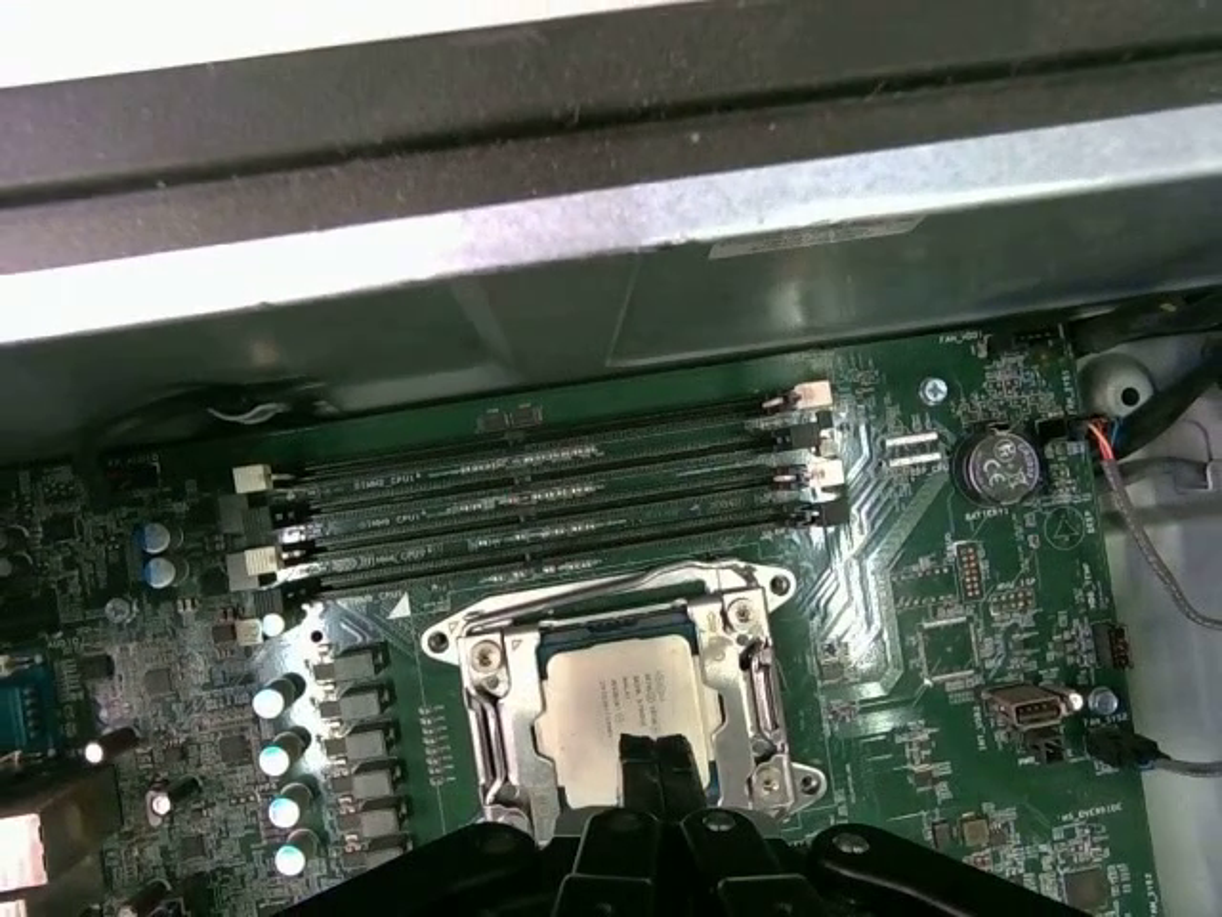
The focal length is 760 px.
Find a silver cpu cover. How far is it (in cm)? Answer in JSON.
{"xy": [569, 667], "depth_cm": 19.8}
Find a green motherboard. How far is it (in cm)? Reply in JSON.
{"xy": [948, 602], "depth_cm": 21.2}
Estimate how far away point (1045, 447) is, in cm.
21.5
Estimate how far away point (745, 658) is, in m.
0.203
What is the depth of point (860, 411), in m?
0.212
